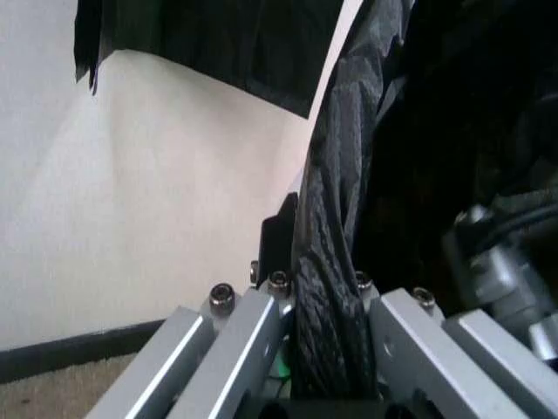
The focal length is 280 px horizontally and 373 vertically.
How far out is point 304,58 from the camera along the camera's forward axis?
31.9 centimetres

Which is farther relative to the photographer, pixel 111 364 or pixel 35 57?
pixel 111 364

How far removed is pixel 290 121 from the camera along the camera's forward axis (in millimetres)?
432

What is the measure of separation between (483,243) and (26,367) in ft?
1.969

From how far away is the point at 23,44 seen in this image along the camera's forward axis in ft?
0.874

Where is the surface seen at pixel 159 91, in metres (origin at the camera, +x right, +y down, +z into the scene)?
(-0.140, -0.108, 0.337)

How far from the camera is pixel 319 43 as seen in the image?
313mm

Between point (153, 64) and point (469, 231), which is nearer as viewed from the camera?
point (469, 231)

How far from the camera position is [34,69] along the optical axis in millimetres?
278

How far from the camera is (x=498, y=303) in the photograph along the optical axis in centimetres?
15.7

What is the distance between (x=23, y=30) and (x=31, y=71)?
28mm

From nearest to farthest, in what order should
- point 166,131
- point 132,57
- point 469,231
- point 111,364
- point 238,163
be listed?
1. point 469,231
2. point 132,57
3. point 166,131
4. point 238,163
5. point 111,364

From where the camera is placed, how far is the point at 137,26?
0.290m

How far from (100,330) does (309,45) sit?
1.532 ft

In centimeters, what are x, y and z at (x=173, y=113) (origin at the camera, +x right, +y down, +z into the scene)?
(-13.2, -9.3, 35.6)

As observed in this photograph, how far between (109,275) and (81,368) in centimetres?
15.3

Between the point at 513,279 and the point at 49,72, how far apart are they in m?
0.407

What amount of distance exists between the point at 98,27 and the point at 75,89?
0.113 m

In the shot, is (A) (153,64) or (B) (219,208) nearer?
(A) (153,64)

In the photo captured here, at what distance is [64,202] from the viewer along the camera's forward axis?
351mm

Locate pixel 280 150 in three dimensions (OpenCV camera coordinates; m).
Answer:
(0.006, -0.073, 0.449)

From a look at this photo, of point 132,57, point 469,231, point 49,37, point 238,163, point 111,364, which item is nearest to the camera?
point 469,231

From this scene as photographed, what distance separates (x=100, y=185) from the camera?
0.360 m
